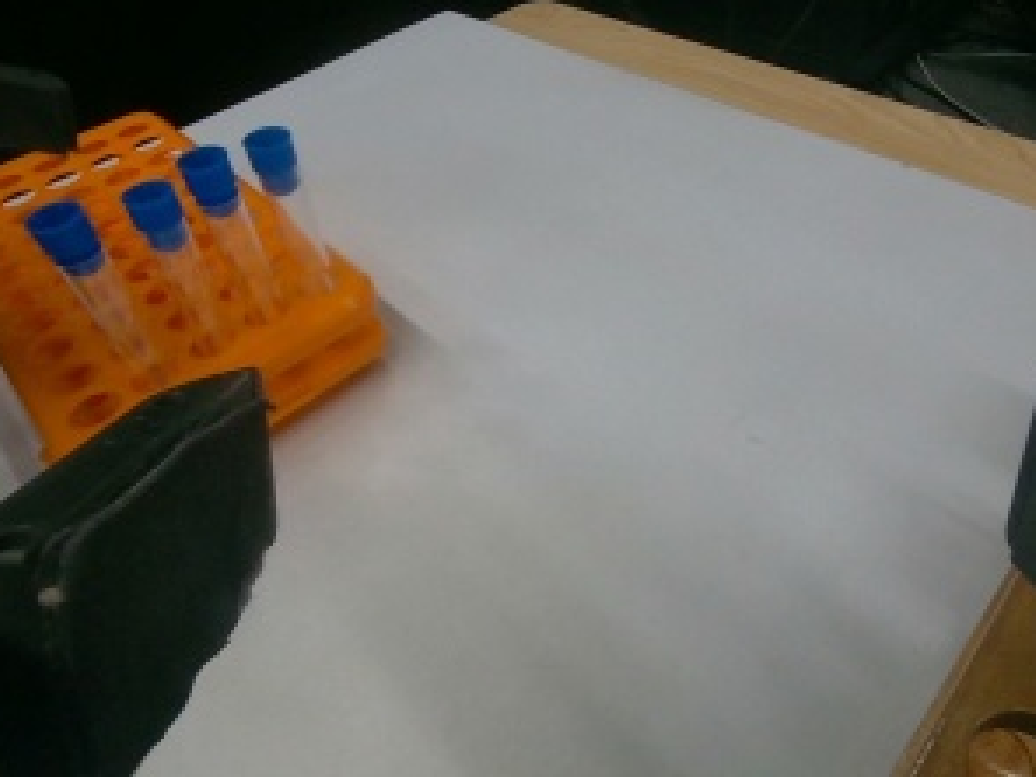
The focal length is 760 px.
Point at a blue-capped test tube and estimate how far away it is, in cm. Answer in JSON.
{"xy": [204, 166], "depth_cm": 24.8}
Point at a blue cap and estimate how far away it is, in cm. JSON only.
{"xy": [152, 204], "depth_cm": 23.4}
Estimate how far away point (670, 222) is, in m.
0.388
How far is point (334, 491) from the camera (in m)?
0.287
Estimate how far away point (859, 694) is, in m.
0.217
